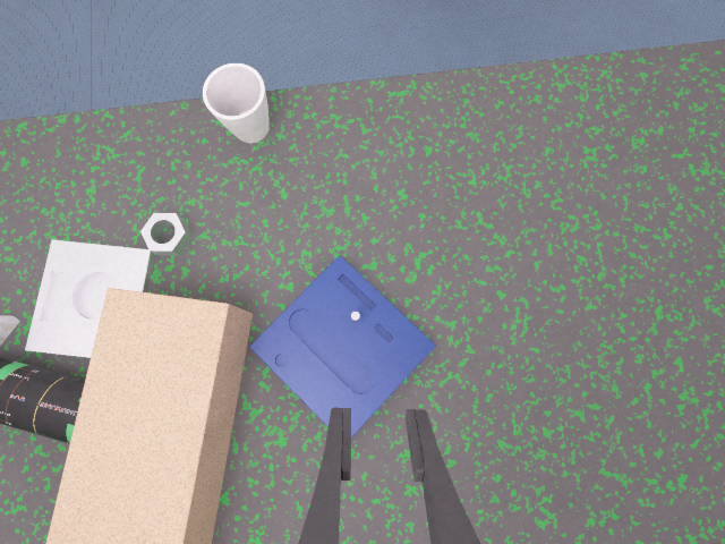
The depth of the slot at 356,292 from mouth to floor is 5 mm.
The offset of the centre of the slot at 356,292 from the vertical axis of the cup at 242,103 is 214 mm.
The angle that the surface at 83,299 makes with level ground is 1 deg.
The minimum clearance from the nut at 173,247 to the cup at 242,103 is 98 mm.
